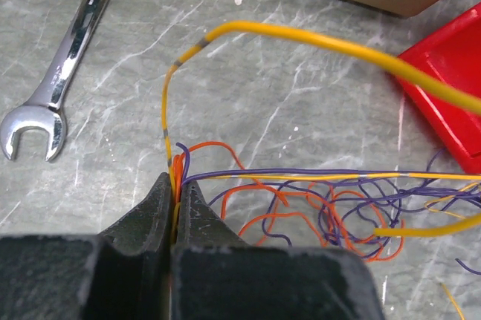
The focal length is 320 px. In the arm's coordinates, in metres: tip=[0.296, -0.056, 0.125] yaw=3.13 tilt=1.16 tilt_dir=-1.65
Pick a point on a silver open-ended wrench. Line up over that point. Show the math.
Silver open-ended wrench: pixel (38, 115)
Spot straight below the gripper: (163, 201)
Gap right in the image ≈ -0.101 m
Gap up in the image ≈ 0.064 m
Image right, in the arm's axes = (cos(yaw), sin(yaw)) = (cos(3.13), sin(3.13)) = (-1.000, 0.012)
Image up, in the arm's axes = (-sin(yaw), cos(yaw)) = (-0.012, -1.000)
Move = gap right × image right + gap up × image up = -0.101 × (-1.000, 0.012) + 0.064 × (-0.012, -1.000) = (0.100, -0.065) m
Goal = tip + move = (0.296, -0.056) + (0.100, -0.065) = (0.396, -0.121) m
Distance to move = √(0.100² + (-0.065)²) = 0.119 m
Lined up before the move (within 0.02 m)? 0.119 ≥ 0.02, so no
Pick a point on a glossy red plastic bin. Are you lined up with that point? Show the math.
Glossy red plastic bin: pixel (462, 54)
Spot straight below the gripper: (163, 201)
Gap right in the image ≈ 0.300 m
Gap up in the image ≈ 0.155 m
Image right, in the arm's axes = (cos(yaw), sin(yaw)) = (cos(3.13), sin(3.13)) = (-1.000, 0.012)
Image up, in the arm's axes = (-sin(yaw), cos(yaw)) = (-0.012, -1.000)
Move = gap right × image right + gap up × image up = 0.300 × (-1.000, 0.012) + 0.155 × (-0.012, -1.000) = (-0.302, -0.151) m
Goal = tip + move = (0.296, -0.056) + (-0.302, -0.151) = (-0.006, -0.207) m
Distance to move = √((-0.302)² + (-0.151)²) = 0.338 m
Lined up (within 0.02 m)? 0.338 ≥ 0.02, so no
